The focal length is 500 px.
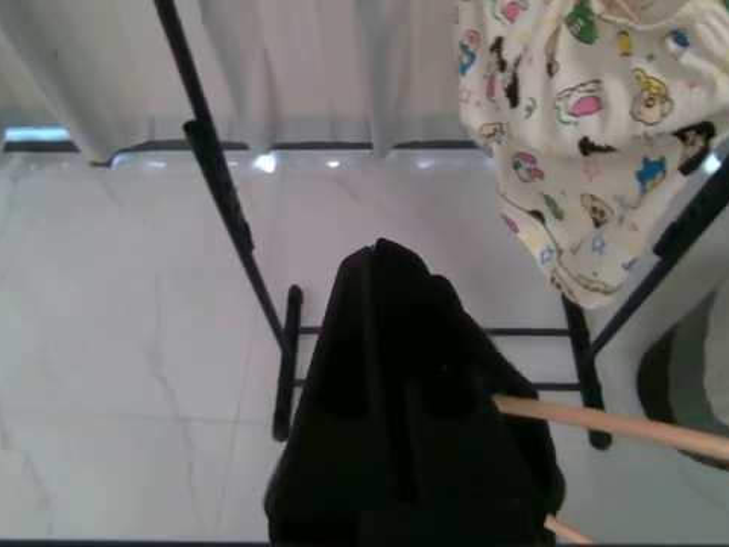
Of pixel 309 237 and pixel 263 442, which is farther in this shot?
pixel 309 237

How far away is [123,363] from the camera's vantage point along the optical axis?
4.032ft

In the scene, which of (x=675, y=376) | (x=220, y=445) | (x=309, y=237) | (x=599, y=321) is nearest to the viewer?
(x=675, y=376)

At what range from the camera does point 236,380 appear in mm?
1207

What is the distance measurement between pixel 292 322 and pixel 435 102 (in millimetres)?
805

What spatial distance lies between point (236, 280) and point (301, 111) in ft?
1.927

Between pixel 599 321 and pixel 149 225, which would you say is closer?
pixel 599 321

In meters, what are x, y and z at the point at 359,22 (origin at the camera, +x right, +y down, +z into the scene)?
(-0.014, -0.648, 1.272)

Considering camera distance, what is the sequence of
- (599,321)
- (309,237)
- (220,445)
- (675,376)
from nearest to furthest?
1. (675,376)
2. (220,445)
3. (599,321)
4. (309,237)

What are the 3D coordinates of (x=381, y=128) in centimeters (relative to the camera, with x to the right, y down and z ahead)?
(5.2, -44.1, 151.4)

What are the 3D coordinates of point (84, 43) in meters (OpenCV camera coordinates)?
(-0.794, -0.653, 1.343)

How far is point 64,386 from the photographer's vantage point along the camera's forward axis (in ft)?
3.920

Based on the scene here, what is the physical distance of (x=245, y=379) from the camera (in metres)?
1.209

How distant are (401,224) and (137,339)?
80.3cm

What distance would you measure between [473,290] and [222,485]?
30.89 inches

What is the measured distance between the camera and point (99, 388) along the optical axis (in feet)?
3.914

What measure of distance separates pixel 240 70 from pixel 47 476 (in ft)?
3.813

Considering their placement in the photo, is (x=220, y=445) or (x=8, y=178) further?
(x=8, y=178)

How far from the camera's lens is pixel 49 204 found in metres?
1.522

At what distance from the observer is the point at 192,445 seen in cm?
111.9

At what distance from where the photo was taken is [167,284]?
1.359 meters

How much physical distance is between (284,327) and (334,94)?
73.1 centimetres

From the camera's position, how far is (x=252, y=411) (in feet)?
3.816
